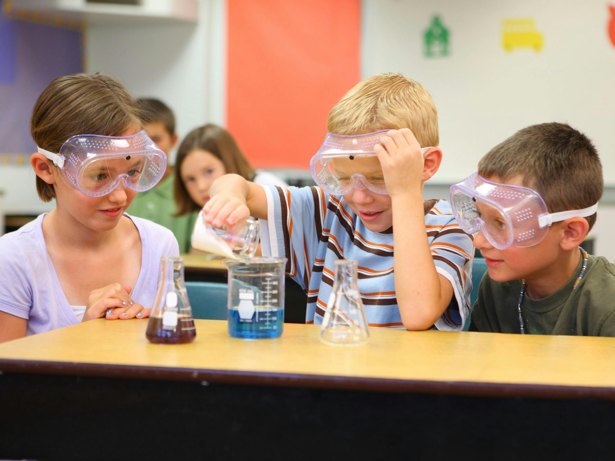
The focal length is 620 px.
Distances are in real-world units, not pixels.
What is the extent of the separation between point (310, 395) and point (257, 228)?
1.38 feet

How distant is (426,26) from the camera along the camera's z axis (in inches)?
188

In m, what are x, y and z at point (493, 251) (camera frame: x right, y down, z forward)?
(0.43, 0.05, 1.44)

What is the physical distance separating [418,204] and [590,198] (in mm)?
433

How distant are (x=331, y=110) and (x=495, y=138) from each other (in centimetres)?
341

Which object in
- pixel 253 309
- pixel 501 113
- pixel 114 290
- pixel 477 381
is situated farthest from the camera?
pixel 501 113

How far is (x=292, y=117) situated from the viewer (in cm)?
525

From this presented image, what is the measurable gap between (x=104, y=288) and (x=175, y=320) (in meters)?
0.43

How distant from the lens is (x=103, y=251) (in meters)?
1.68

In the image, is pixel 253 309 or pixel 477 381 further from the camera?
pixel 253 309

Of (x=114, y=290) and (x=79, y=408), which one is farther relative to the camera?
(x=114, y=290)

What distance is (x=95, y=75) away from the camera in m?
1.70

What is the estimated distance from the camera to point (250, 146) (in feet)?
17.6

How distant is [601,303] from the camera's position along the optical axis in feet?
4.53

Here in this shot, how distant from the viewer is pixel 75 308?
5.08ft

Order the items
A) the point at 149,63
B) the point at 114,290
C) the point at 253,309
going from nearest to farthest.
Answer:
the point at 253,309, the point at 114,290, the point at 149,63

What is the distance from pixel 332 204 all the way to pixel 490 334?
0.58 m

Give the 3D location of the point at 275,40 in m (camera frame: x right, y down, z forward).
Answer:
(-0.27, -1.61, 5.22)

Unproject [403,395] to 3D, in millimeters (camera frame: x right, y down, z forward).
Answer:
(146, 253, 942)

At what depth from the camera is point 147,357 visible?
102 centimetres

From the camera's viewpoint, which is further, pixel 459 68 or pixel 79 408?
pixel 459 68

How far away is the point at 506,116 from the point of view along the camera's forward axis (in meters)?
4.66

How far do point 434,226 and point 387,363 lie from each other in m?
0.61
